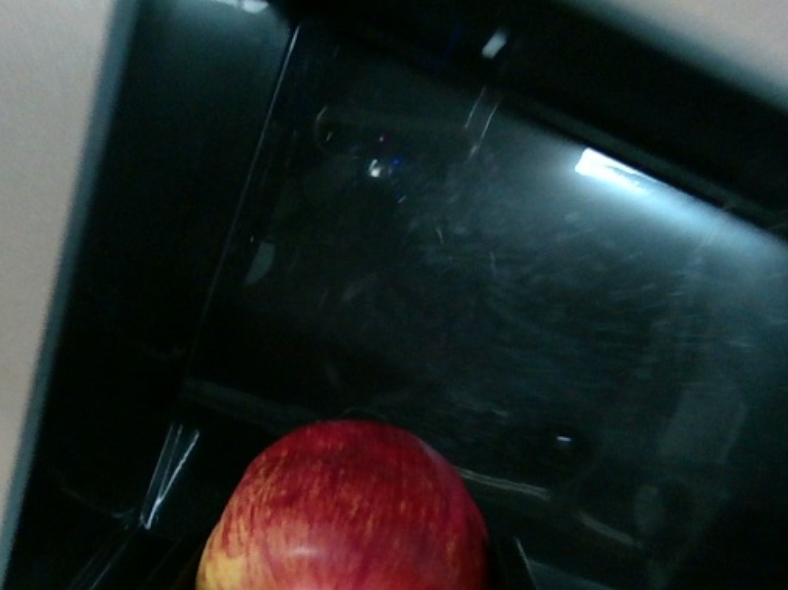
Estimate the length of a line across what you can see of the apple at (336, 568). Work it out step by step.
Actual size ≈ 6.3 cm
Opposite edges: (199, 568), (487, 568)
Size in pixels = 487 - 199 = 288 px
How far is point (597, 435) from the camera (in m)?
0.24
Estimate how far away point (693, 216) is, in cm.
21.1
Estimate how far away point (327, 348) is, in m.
0.23
